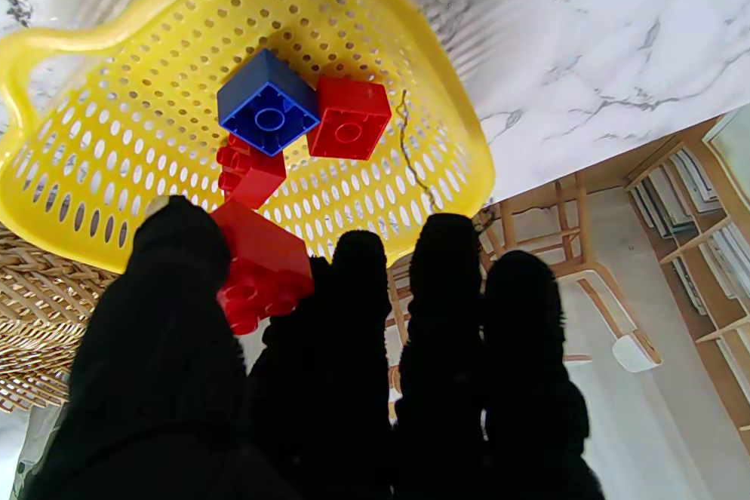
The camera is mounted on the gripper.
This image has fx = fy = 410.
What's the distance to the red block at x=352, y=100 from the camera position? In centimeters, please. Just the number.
18.3
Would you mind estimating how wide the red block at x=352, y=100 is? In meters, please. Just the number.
0.031
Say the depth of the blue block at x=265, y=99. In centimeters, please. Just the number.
16.9
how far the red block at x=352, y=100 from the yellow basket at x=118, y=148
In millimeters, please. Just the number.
106
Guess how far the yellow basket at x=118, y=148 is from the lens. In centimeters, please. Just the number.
18.2
